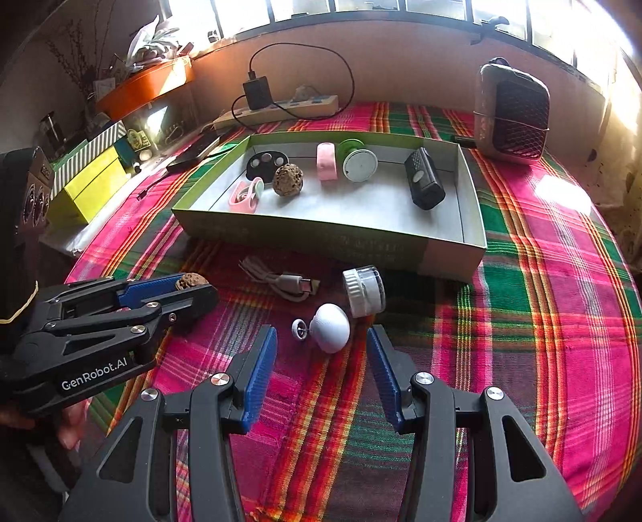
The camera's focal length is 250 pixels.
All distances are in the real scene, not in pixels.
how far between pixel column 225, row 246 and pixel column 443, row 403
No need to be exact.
Approx. 0.19m.
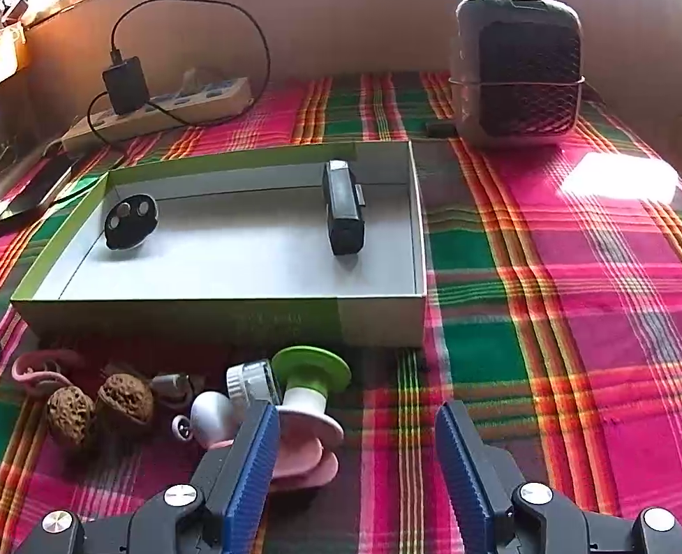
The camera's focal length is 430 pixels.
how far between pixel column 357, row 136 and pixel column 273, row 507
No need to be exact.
Approx. 0.32m.
